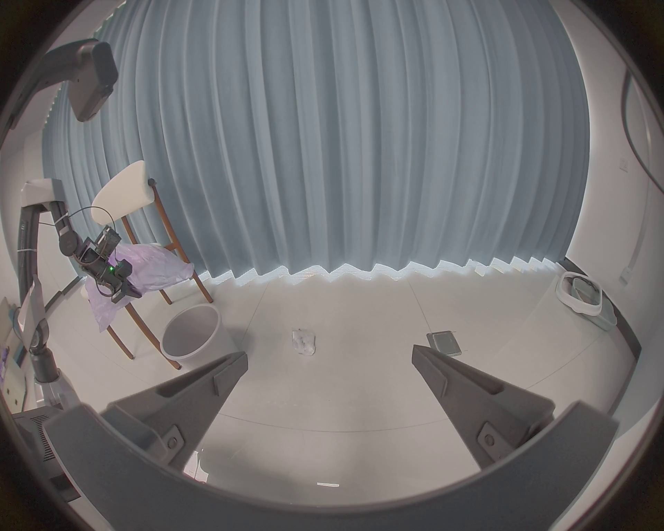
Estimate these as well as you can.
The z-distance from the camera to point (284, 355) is 0.632 m.
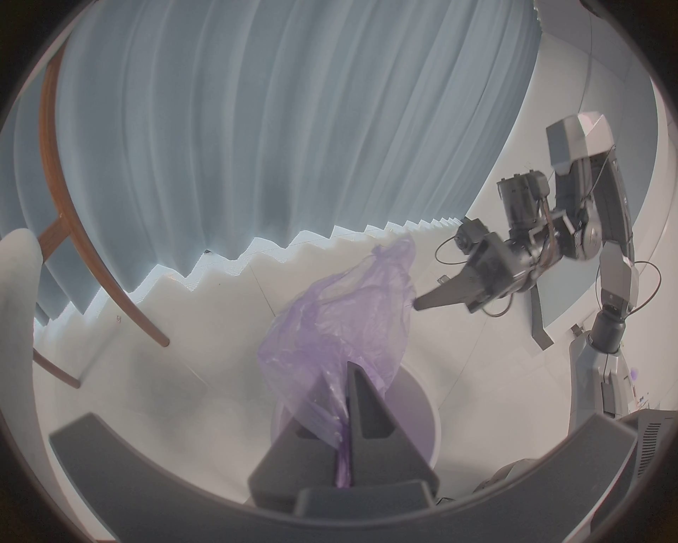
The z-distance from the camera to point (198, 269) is 0.602 m.
